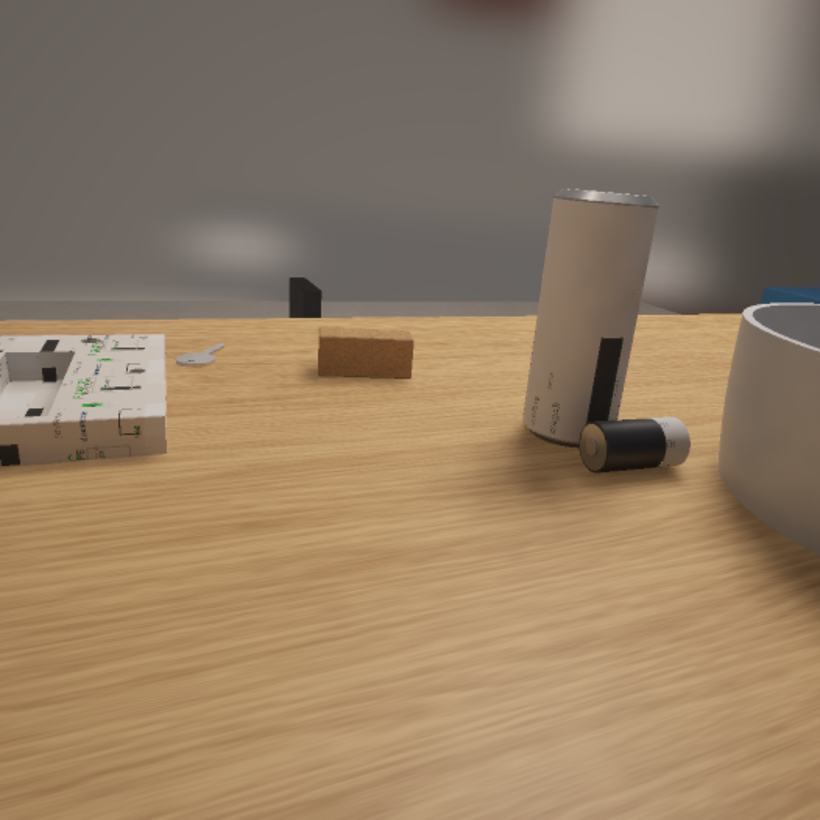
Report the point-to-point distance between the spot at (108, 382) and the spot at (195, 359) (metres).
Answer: ~0.105 m.
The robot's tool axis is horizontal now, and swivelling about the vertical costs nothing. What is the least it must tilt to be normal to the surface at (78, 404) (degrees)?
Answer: ~90°.
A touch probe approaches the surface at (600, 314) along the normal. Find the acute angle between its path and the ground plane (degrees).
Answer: ~0°.
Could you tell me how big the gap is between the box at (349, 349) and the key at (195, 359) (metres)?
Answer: ~0.070 m.
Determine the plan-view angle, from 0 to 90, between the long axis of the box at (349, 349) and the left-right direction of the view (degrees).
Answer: ~7°.
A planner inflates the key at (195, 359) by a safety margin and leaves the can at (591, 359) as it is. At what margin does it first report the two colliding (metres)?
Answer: ~0.215 m.
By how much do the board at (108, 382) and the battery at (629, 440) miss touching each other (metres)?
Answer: ~0.204 m.
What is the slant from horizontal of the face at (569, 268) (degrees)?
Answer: ~90°.
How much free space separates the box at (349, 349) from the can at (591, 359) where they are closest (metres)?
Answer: ~0.095 m.
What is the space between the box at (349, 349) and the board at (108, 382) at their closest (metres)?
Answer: ~0.094 m.
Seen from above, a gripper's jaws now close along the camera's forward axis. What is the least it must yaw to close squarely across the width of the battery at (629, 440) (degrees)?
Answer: ~17°.
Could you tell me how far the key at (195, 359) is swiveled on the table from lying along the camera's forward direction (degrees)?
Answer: ~8°.
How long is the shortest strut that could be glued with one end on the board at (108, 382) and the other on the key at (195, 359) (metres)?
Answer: ~0.006 m.
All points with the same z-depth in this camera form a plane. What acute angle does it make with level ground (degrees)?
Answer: ~69°.
